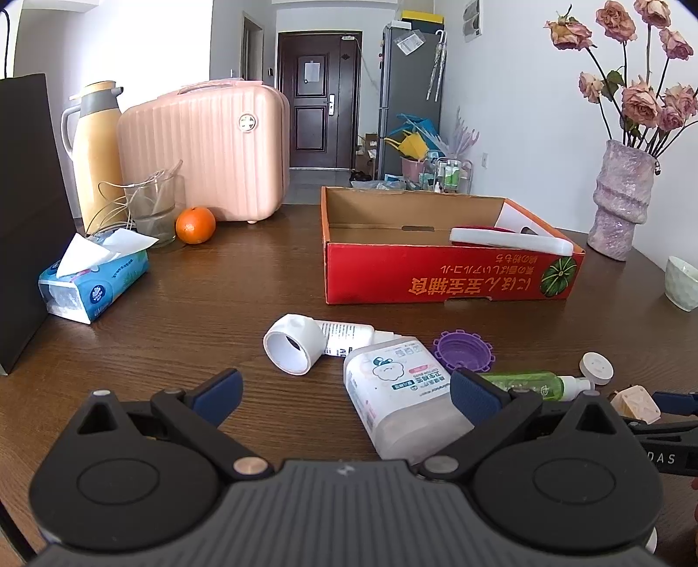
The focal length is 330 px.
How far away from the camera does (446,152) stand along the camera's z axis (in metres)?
2.09

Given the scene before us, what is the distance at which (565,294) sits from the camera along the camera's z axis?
0.37 m

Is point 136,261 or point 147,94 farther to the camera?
point 147,94

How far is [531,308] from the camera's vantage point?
35.1 centimetres

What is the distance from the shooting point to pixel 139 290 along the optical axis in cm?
35.3

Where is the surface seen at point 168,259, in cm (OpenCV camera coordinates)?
(-26.1, -4.6, 42.5)

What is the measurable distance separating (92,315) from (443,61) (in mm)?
3157

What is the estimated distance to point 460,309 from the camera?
347 millimetres

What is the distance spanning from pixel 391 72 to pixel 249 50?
193.9 cm

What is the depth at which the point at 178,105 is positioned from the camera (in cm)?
40.7

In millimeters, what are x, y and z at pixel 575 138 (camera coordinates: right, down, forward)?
(823, -549, 866)

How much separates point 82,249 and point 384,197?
43.7 centimetres

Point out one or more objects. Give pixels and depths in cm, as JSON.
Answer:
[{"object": "white squarish bottle", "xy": [402, 392], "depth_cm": 19.2}, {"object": "white tape roll", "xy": [294, 349], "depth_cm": 25.4}]

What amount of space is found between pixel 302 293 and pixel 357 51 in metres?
4.69

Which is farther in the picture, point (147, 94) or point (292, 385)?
point (147, 94)

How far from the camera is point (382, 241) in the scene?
19.41 inches

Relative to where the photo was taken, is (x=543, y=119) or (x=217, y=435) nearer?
(x=217, y=435)

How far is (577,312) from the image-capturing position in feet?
1.14
